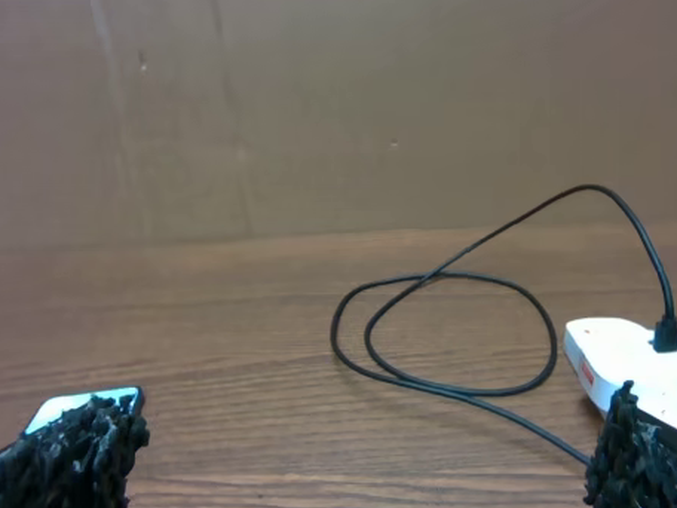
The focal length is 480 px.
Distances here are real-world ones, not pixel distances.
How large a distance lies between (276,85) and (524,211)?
13.85 inches

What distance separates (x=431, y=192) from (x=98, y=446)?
0.565m

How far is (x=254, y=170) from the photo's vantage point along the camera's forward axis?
2.036 feet

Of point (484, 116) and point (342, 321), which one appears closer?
point (342, 321)

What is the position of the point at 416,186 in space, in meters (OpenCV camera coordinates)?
(0.101, -0.087, 0.613)

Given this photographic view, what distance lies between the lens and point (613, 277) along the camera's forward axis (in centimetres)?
48.4

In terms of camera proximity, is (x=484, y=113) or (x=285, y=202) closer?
(x=484, y=113)

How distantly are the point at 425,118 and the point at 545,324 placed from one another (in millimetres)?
288

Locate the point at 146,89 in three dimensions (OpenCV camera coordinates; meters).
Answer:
(-0.229, -0.197, 0.588)

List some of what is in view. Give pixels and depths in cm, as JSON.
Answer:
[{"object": "strip", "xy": [633, 361], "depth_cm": 28.7}]

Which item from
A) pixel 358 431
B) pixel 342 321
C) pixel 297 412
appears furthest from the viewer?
pixel 342 321

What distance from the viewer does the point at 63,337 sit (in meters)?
0.472

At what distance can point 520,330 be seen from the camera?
418mm

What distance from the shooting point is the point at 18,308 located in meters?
0.534

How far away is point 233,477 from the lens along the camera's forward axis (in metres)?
0.310

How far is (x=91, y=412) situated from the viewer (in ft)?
0.283

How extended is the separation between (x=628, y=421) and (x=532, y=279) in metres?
0.438

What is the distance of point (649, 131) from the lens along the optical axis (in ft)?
1.848
